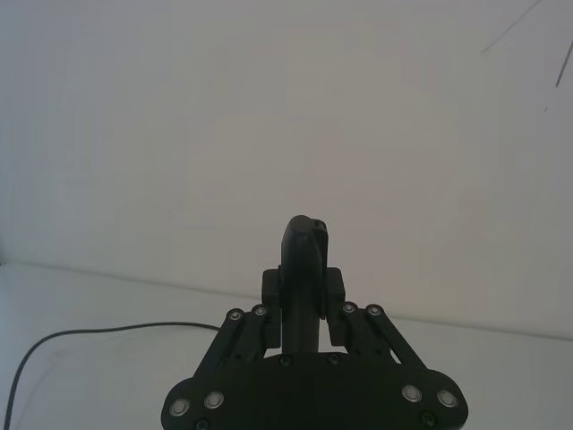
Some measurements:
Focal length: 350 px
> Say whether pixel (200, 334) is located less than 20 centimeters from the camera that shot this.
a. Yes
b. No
b.
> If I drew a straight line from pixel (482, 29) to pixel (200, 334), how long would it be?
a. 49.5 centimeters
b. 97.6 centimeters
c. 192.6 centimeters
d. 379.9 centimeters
a.
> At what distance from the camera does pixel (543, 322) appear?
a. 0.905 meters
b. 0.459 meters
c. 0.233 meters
b.
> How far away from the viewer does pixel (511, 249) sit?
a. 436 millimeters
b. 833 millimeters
a.
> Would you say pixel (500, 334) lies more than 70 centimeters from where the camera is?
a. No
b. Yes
a.
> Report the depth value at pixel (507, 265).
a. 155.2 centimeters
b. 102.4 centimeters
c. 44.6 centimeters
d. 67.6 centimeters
c.
